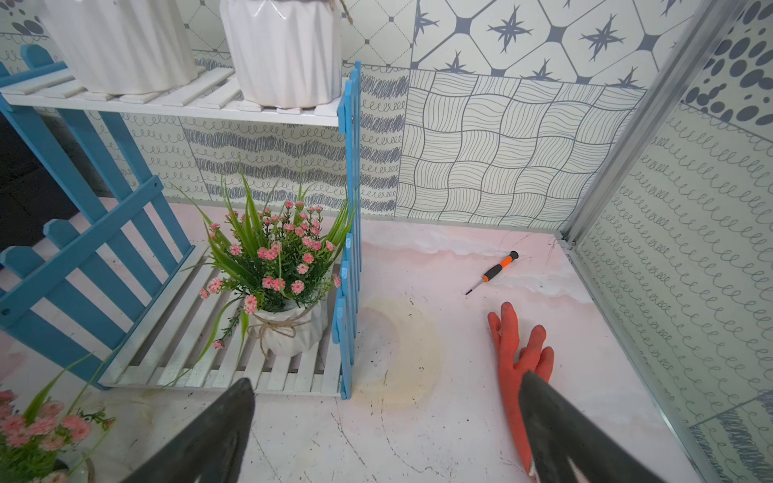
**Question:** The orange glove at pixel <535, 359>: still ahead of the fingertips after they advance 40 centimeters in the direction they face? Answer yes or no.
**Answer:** No.

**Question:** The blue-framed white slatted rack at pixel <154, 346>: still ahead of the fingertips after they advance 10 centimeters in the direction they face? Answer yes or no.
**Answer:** Yes.

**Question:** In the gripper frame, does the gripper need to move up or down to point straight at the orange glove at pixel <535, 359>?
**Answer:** Down.

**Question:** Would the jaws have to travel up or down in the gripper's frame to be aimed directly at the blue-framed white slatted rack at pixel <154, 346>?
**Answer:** Down.

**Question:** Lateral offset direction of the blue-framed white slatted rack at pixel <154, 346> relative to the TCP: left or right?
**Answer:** Left.

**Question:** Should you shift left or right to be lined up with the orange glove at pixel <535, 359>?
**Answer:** Right.

